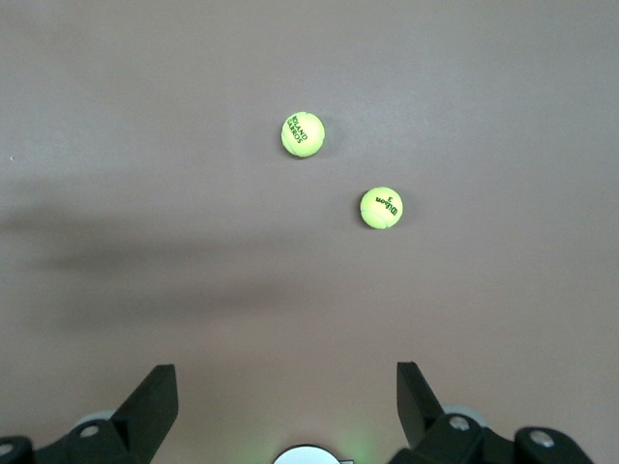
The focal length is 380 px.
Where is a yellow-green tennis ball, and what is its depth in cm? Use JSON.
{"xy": [304, 130], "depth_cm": 56.6}
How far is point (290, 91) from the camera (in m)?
0.611
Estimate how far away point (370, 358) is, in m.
0.686
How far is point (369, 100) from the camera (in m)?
0.613
